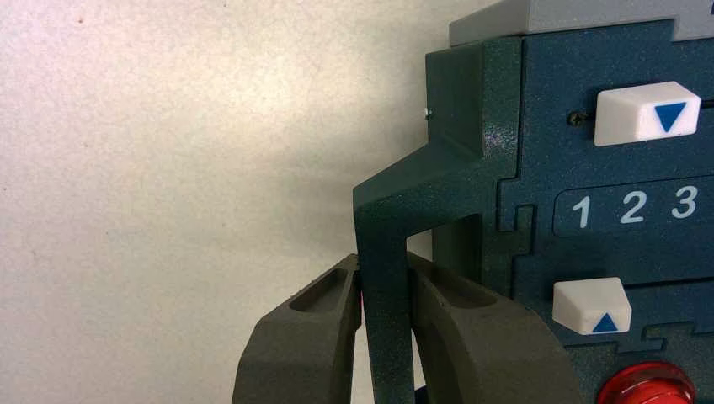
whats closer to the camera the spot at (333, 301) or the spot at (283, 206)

The spot at (333, 301)

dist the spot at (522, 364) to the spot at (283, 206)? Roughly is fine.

About 14 cm

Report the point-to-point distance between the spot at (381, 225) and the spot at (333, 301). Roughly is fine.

About 3 cm

